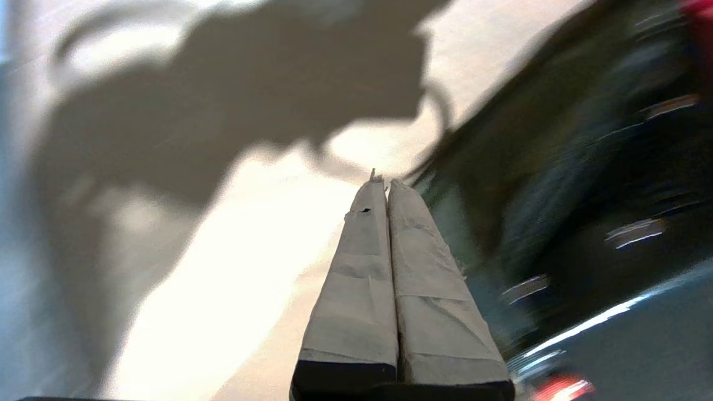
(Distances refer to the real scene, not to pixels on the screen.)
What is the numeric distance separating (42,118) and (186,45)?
10.1cm

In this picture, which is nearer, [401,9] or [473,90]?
[401,9]

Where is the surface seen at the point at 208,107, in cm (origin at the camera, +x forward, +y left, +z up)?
(25.7, 9.6, 6.0)

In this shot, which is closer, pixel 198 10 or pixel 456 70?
pixel 198 10

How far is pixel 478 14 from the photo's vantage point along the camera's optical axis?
0.249 m

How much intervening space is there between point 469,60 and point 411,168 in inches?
3.27

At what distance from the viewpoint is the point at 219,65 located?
0.243 m

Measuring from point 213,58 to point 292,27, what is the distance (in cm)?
5.1

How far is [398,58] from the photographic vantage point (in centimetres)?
25.7

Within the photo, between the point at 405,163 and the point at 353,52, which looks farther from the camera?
the point at 405,163

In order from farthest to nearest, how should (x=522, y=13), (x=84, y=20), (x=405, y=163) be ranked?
(x=405, y=163), (x=522, y=13), (x=84, y=20)

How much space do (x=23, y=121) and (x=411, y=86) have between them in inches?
9.48

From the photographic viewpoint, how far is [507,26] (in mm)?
254

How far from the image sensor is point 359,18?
240mm

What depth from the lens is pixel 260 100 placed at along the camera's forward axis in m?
0.259

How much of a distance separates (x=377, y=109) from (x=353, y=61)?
1.43 inches

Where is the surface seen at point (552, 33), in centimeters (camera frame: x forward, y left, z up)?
(26.1, -12.3, 10.6)

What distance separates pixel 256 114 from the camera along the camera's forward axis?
10.38 inches

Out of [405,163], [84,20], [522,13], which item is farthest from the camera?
[405,163]

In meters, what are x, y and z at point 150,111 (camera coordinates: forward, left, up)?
(0.253, 0.132, 0.057)

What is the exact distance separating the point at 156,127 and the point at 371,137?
5.65 inches

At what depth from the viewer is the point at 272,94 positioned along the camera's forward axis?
25.8 centimetres

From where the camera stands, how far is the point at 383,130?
0.282 meters
